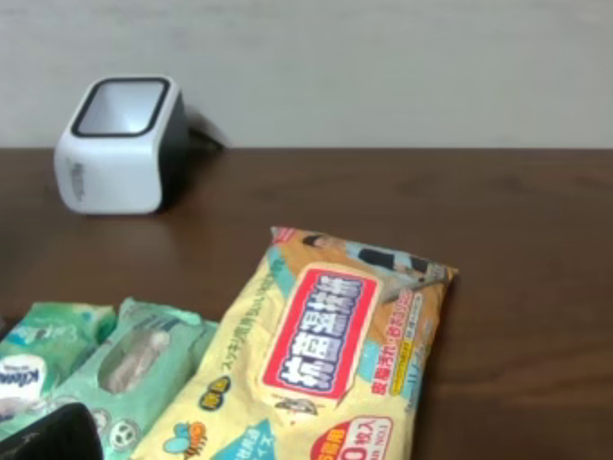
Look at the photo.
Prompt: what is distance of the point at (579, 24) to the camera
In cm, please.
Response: about 50.7 cm

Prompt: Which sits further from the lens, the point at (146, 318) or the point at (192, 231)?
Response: the point at (192, 231)

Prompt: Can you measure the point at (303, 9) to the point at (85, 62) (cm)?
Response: about 22.6 cm

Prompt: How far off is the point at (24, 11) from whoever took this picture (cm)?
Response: about 59.3 cm

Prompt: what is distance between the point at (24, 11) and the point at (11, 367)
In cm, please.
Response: about 40.6 cm

